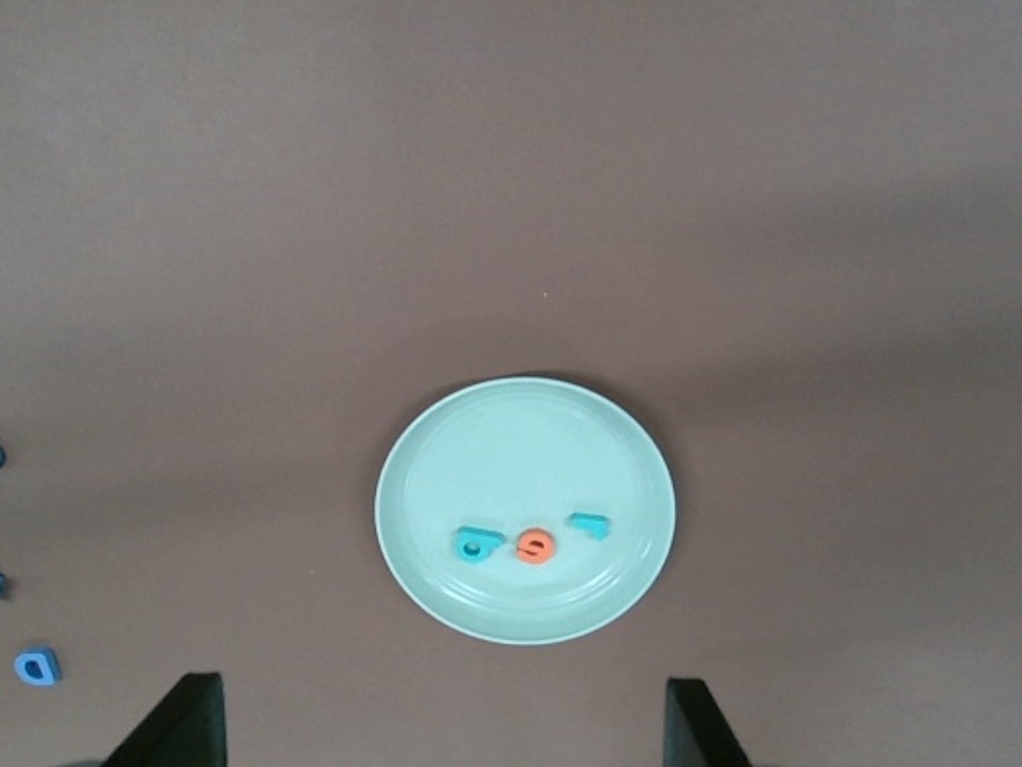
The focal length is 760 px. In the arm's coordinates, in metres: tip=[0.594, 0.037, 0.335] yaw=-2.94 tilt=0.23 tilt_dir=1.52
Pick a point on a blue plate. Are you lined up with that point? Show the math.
Blue plate: at (508, 457)
Spot straight below the gripper: (510, 338)
Gap right in the image: about -0.001 m
Gap up in the image: about -0.081 m
Image right, in the arm's axes = (cos(yaw), sin(yaw)) = (cos(-2.94), sin(-2.94)) = (-0.980, -0.200)
Image up, in the arm's axes = (-sin(yaw), cos(yaw)) = (0.200, -0.980)
Move = gap right * image right + gap up * image up = -0.001 * (-0.980, -0.200) + (-0.081) * (0.200, -0.980) = (-0.015, 0.080) m
Target = tip + move = (0.594, 0.037) + (-0.015, 0.080) = (0.579, 0.117) m
Distance to move = sqrt((-0.015)^2 + 0.080^2) = 0.081 m
Lined up (within 0.02 m)? 0.081 >= 0.02, so no
